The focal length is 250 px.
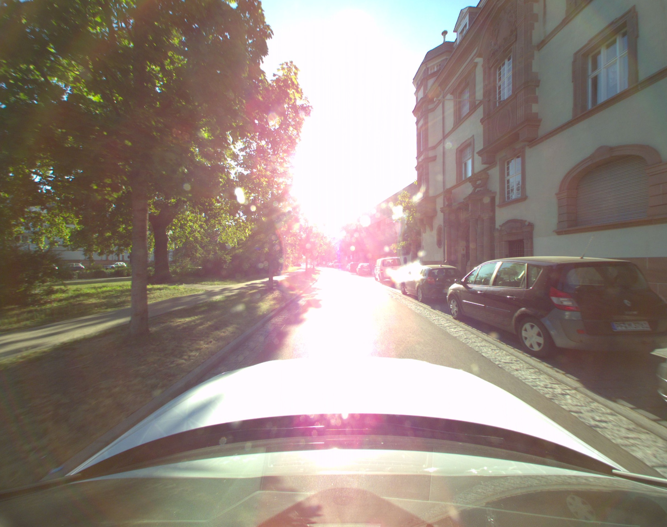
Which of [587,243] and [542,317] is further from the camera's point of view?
[587,243]

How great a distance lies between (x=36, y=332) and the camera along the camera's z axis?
4.84m

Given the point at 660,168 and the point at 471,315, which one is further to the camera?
the point at 660,168

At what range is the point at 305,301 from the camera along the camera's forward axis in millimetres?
9755

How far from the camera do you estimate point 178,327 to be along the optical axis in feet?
16.7

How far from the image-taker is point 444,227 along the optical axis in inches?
749

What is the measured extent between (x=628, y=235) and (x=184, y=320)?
13.2 meters

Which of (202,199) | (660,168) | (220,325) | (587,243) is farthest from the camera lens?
(587,243)

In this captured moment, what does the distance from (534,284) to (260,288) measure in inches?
468

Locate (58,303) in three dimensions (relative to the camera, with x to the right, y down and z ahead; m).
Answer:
(-8.32, 1.22, 7.41)

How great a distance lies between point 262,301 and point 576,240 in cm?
1209

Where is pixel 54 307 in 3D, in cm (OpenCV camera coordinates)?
(-795, 125, 700)

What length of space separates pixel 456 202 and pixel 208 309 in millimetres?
16794

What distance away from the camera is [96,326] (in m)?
5.25

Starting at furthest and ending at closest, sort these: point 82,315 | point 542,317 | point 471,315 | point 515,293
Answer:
point 82,315
point 471,315
point 515,293
point 542,317

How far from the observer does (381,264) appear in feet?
63.9

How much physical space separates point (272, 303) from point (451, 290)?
5.78 m

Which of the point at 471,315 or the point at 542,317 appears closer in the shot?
the point at 542,317

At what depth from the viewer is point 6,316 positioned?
19.3ft

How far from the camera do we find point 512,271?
16.9 ft

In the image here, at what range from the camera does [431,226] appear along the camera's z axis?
21138mm

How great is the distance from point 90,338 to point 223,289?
8.19m

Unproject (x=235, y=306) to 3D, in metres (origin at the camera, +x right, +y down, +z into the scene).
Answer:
(-3.30, 1.41, 8.01)
